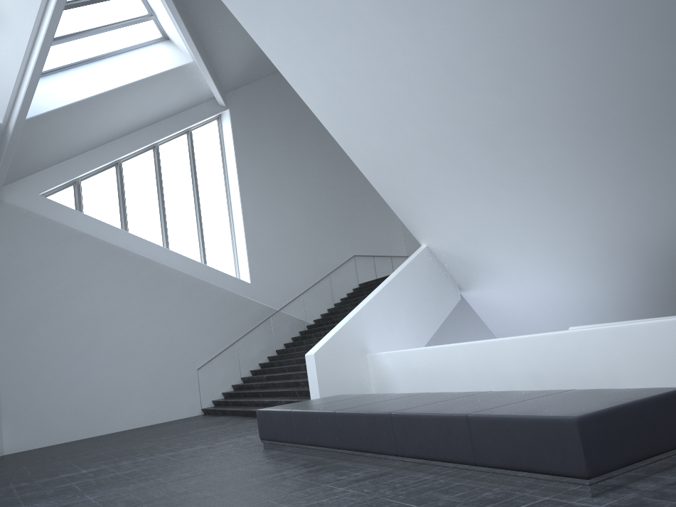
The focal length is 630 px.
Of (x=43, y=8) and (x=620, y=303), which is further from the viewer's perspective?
(x=620, y=303)

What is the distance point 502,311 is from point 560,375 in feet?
29.5

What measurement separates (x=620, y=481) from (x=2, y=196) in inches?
581

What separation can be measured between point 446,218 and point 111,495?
10.1 m

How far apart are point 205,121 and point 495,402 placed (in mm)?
16696

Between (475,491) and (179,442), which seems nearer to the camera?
(475,491)

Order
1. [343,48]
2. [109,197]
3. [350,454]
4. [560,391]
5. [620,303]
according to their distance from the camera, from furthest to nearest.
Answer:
[109,197]
[620,303]
[343,48]
[350,454]
[560,391]

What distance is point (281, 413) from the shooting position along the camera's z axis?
8.64 meters

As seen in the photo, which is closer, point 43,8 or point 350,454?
point 350,454

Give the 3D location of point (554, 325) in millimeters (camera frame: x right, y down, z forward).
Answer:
(5787, 1924, 16985)

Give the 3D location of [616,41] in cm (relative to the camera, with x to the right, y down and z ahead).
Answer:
(354, -269, 807)

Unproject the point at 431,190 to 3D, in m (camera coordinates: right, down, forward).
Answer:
(2.10, -1.43, 14.29)

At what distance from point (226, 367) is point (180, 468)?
10.3 meters

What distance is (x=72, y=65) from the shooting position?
50.8ft

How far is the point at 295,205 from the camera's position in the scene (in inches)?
872

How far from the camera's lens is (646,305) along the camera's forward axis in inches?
525

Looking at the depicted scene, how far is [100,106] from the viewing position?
15.8 meters

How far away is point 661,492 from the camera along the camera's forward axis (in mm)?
4414

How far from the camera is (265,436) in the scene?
9105 mm

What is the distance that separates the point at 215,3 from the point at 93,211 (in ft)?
21.3

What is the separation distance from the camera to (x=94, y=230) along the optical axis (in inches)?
650

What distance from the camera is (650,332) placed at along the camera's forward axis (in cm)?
806

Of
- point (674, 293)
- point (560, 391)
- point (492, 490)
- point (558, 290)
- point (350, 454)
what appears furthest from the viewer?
point (558, 290)
